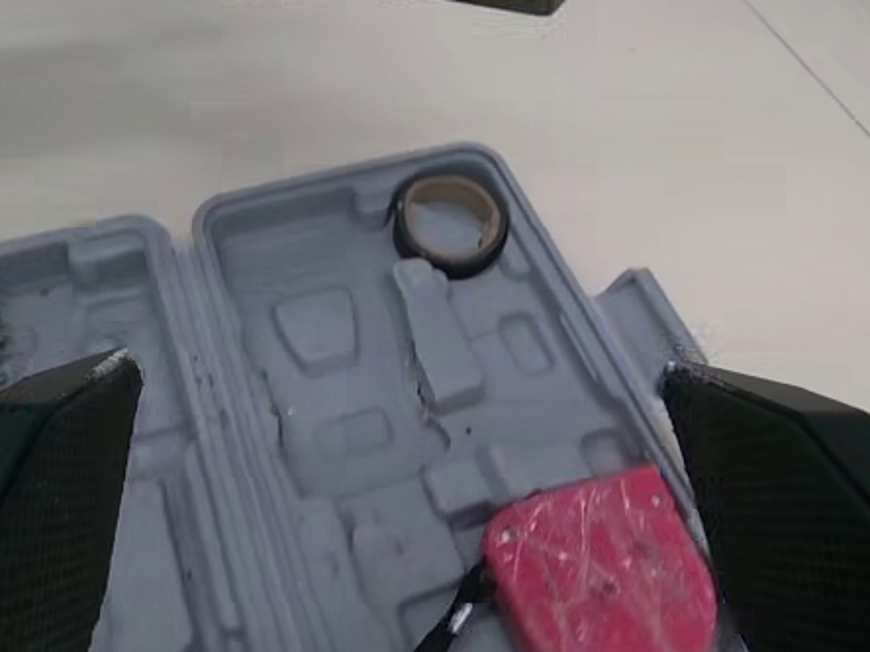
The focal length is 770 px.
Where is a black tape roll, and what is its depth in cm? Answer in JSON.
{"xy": [428, 188], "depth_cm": 28.7}
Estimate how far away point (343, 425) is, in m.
0.246
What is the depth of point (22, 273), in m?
0.265
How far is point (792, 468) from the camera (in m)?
0.073
